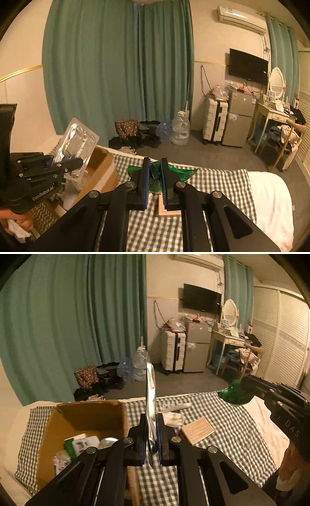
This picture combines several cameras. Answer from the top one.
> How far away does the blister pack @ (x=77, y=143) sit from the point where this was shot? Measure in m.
0.164 metres
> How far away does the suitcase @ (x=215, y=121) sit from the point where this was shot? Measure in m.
1.436 metres
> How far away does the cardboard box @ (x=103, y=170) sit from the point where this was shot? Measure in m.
0.315 metres
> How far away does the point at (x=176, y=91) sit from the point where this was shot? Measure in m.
1.873 metres
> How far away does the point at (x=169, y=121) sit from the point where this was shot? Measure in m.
1.807 metres
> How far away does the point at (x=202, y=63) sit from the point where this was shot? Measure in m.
1.506 metres
